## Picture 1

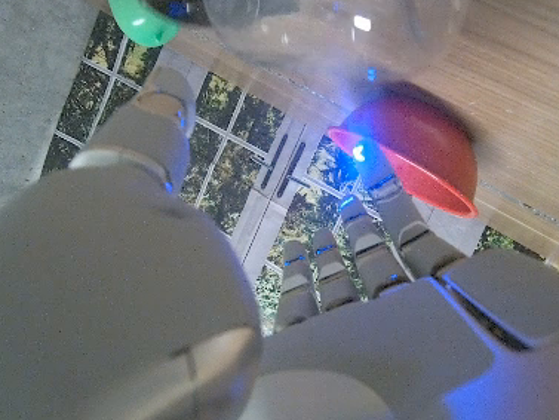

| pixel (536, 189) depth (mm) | 293 |
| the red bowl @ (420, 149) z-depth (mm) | 242 |
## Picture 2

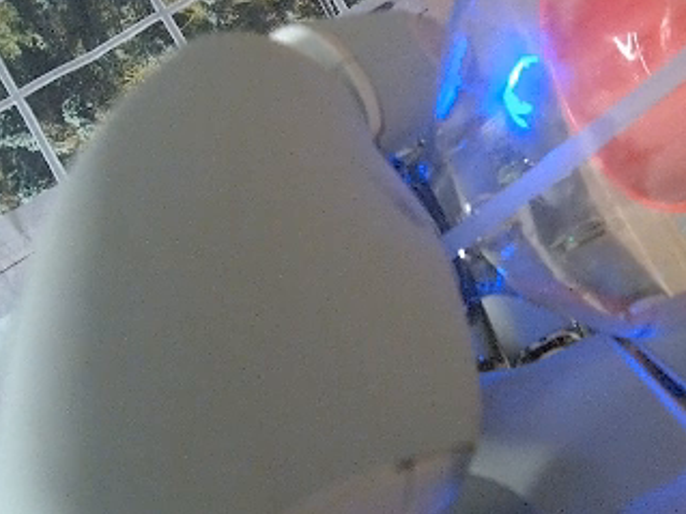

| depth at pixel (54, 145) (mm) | 689 |
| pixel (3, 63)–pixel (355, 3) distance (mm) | 437 |
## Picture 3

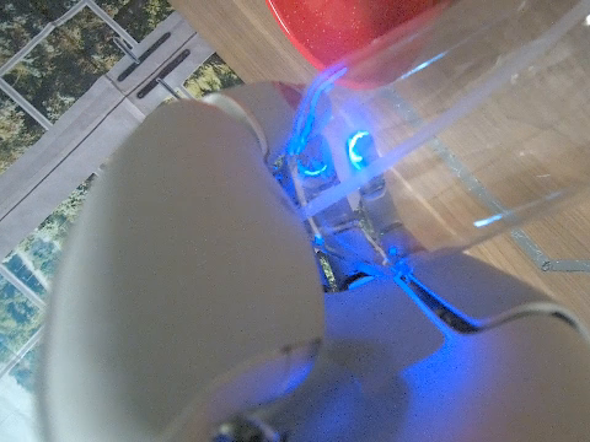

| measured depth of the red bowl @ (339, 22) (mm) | 234 |
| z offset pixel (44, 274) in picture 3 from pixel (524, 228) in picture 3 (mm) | 189 |
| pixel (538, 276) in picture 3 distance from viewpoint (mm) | 303 |
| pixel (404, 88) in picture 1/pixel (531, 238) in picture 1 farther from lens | pixel (531, 238) in picture 1 |
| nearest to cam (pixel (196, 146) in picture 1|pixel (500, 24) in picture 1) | pixel (500, 24) in picture 1 |
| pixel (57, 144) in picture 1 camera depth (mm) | 1064 |
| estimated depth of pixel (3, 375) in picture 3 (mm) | 435 |
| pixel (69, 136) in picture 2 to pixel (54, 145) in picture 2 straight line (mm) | 19 |
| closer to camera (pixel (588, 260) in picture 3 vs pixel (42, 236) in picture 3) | pixel (588, 260) in picture 3 |
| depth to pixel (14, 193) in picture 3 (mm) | 474 |
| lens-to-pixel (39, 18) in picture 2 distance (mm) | 713 |
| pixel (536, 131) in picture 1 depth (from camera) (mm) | 206 |
